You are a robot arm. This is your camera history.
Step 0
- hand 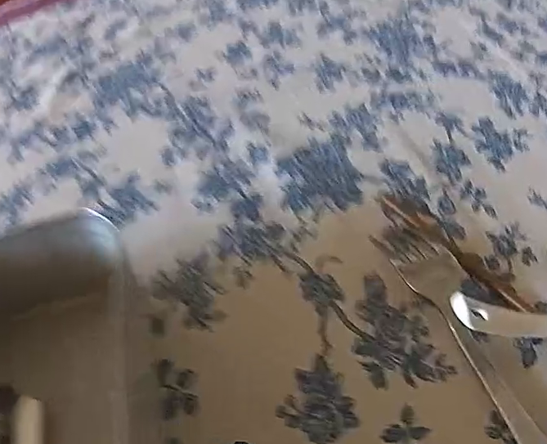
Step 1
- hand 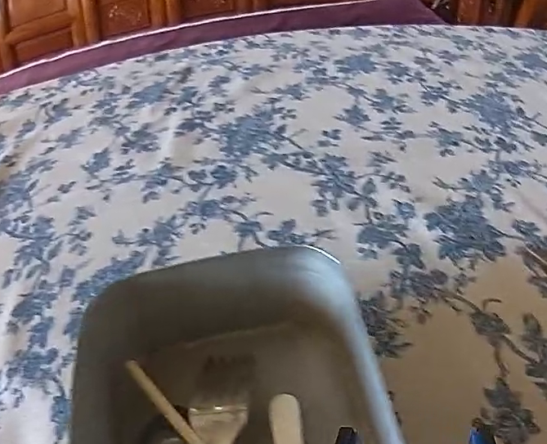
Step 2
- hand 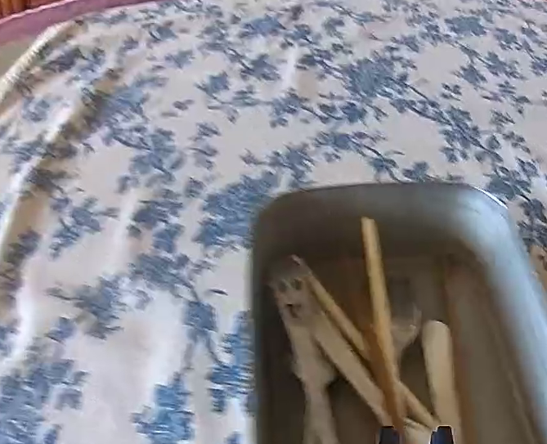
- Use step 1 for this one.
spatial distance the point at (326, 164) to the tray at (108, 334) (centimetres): 21.6
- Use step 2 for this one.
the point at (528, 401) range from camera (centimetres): 19.9
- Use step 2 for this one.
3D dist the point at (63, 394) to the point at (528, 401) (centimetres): 23.4
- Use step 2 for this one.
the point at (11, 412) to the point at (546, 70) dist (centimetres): 53.1
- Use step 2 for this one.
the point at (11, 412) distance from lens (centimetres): 23.2
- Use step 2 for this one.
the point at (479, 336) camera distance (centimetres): 23.1
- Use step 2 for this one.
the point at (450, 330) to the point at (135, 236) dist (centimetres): 19.7
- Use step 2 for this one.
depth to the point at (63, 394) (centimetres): 23.7
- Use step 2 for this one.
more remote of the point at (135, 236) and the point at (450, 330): point at (135, 236)
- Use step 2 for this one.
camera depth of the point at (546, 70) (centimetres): 44.5
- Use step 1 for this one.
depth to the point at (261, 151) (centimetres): 41.0
